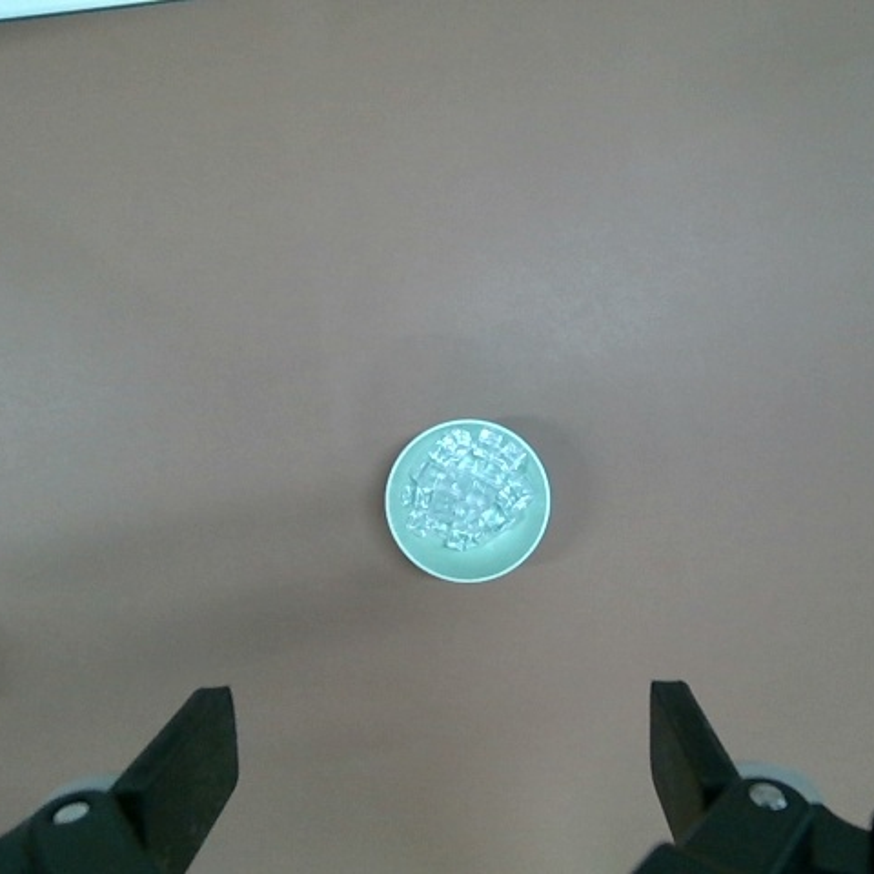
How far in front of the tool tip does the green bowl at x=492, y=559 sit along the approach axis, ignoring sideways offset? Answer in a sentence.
The axial distance from the jaws to the green bowl at x=492, y=559 is 42.3 centimetres.

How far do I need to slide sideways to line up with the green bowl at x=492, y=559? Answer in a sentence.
The left-right offset of the green bowl at x=492, y=559 with respect to the end effector is 1.7 centimetres to the right.

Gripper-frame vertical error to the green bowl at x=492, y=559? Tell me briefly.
It's 9.1 centimetres down in the gripper's frame.

